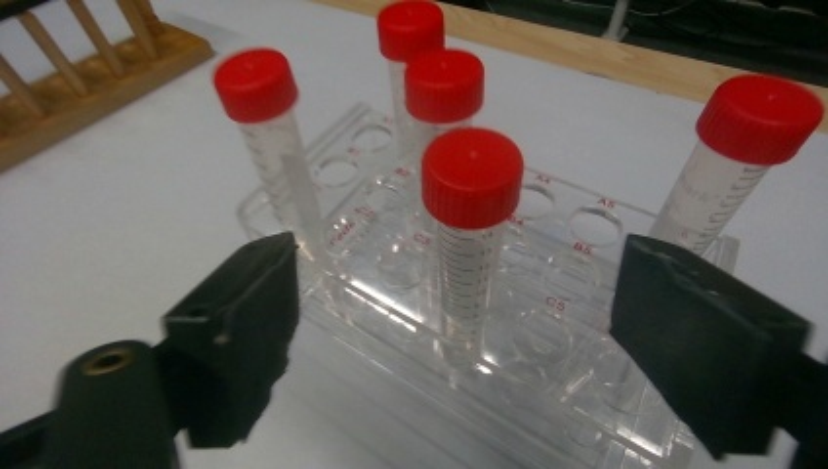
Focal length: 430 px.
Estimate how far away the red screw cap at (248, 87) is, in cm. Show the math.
True size ≈ 1.9 cm
Opposite edges: (221, 97), (291, 73)
Apparent size = √((291 − 221)² + (97 − 73)²) = 74 px
Distance = focal length × true size / apparent size = 430 × 1.9 / 74 = 11.0 cm
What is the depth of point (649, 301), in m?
0.081
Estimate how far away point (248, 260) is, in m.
0.079
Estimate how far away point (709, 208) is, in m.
0.110
